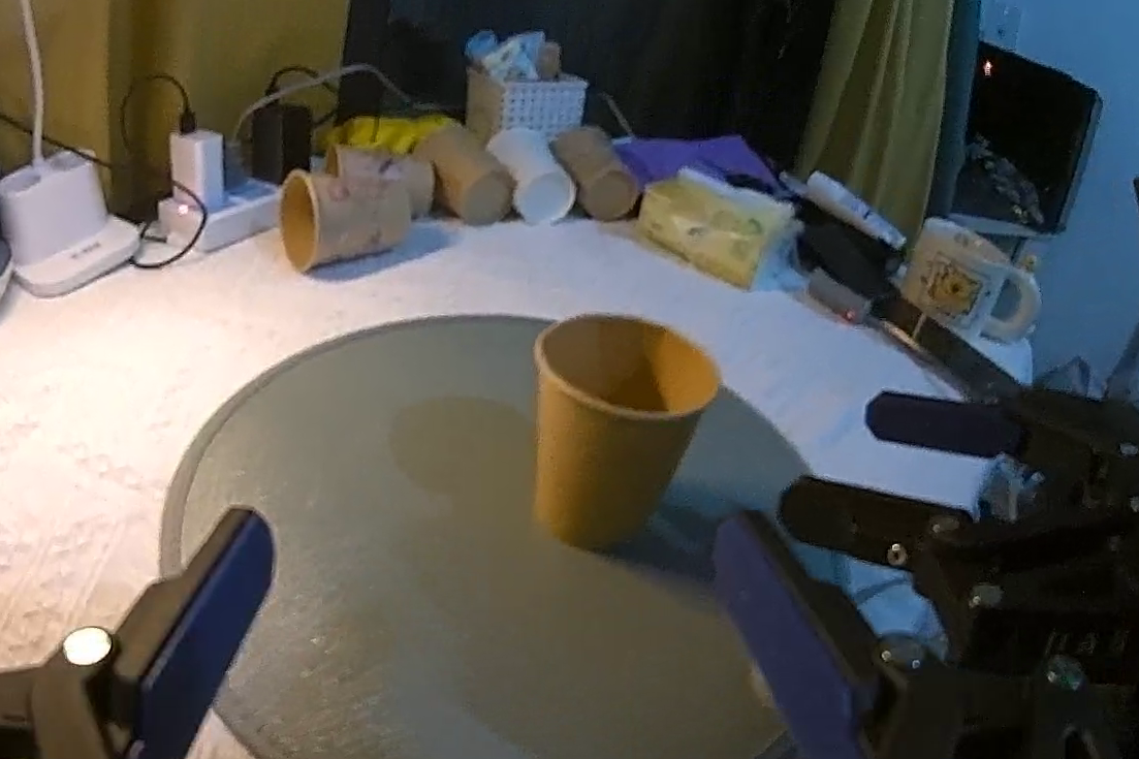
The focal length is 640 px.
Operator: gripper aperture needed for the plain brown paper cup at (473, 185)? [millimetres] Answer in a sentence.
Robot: A grasp on the plain brown paper cup at (473, 185) requires a jaw opening of about 62 millimetres.
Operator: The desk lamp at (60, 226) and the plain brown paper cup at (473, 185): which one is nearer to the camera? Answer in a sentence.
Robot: From the camera's viewpoint, the closer of the desk lamp at (60, 226) and the plain brown paper cup at (473, 185) is the desk lamp.
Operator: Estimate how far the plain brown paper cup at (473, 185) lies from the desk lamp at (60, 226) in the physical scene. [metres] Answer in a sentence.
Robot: From the desk lamp at (60, 226) to the plain brown paper cup at (473, 185) it is 0.34 metres.
